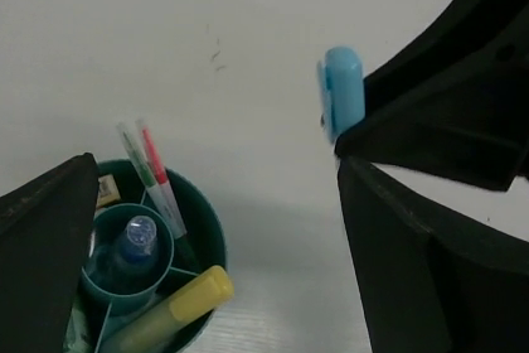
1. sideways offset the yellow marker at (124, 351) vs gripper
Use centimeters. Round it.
My estimate is 8 centimeters left.
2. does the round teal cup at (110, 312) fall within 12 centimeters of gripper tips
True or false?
false
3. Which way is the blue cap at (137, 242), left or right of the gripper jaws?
The blue cap at (137, 242)? left.
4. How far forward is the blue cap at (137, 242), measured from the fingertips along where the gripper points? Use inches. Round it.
Around 2 inches to go.
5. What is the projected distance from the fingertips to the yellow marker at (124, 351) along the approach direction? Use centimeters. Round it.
Approximately 1 centimeter.
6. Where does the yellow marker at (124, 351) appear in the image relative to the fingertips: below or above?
The yellow marker at (124, 351) appears below the fingertips in the image.
